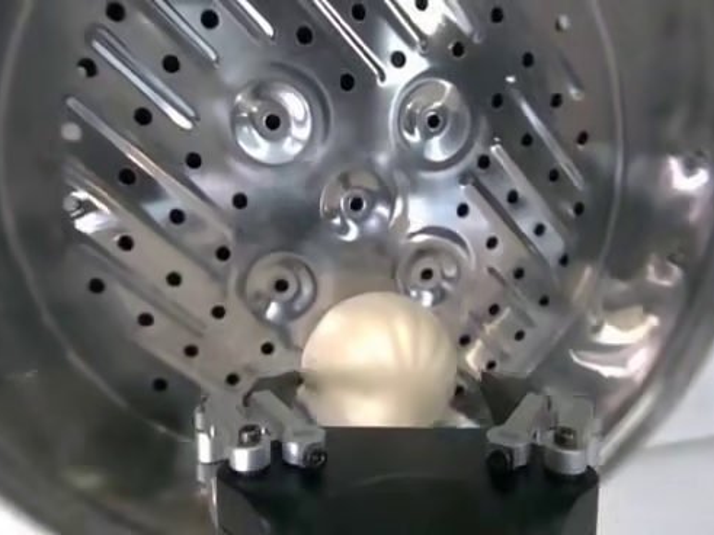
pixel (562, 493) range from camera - 5.2 inches
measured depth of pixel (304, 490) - 5.3 inches
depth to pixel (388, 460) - 5.8 inches
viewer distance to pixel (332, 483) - 5.4 inches
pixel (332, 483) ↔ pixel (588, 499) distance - 2.9 inches
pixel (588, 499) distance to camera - 5.2 inches
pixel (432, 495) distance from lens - 5.2 inches
